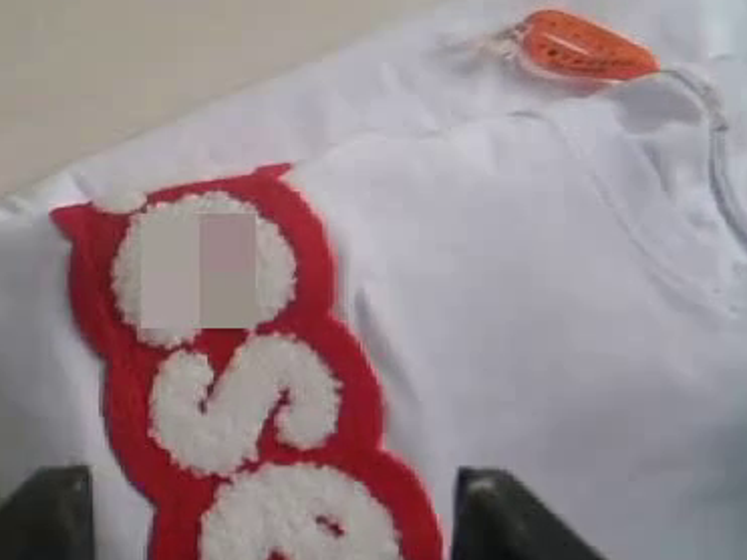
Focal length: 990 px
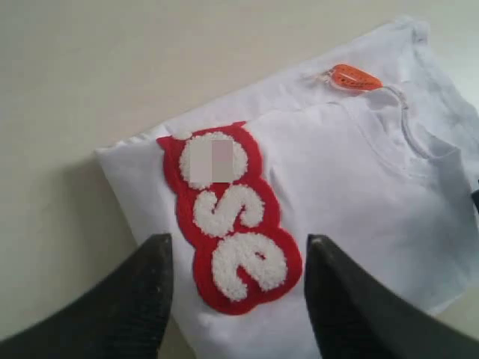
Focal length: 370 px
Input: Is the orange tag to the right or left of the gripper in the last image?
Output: right
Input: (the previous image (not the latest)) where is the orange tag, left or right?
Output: right
